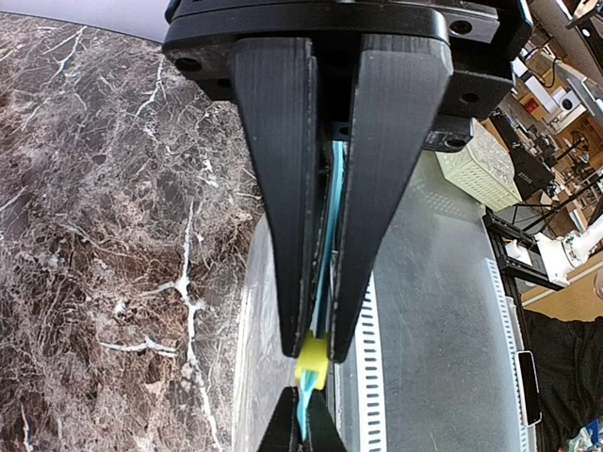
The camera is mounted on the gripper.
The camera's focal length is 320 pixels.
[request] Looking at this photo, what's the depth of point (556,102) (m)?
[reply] 0.497 m
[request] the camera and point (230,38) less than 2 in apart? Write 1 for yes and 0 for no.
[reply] 0
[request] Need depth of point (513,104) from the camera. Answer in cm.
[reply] 361.6 cm
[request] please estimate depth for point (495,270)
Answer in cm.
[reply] 59.4 cm
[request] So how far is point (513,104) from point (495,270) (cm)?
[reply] 442.9 cm
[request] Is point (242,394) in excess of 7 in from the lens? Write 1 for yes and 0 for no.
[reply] 1
